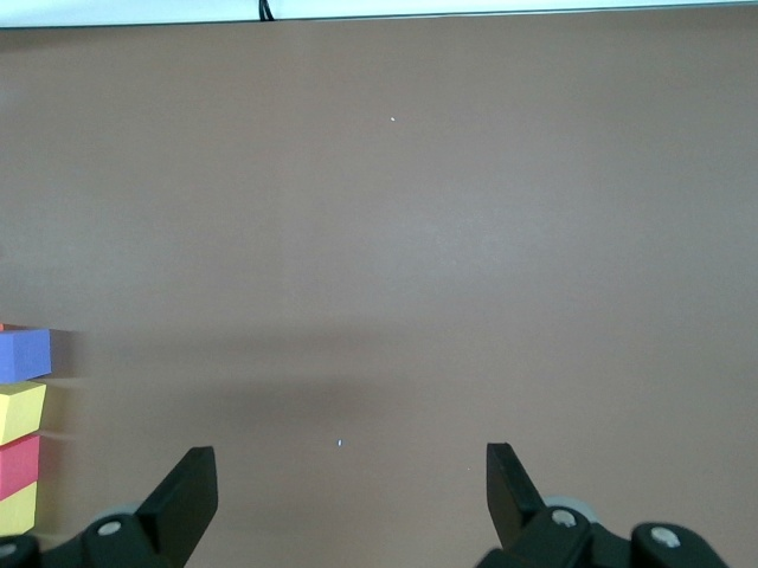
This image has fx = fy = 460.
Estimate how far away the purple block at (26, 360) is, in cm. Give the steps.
Actual size ≈ 6.2 cm
Opposite edges: (26, 330), (26, 380)
Size in pixels = 380 - 330 = 50 px
Depth = focal length × actual size / size in pixels = 460 × 6.2 / 50 = 57.0 cm
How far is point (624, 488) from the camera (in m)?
0.595
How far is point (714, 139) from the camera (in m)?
0.585
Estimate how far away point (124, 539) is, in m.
0.099
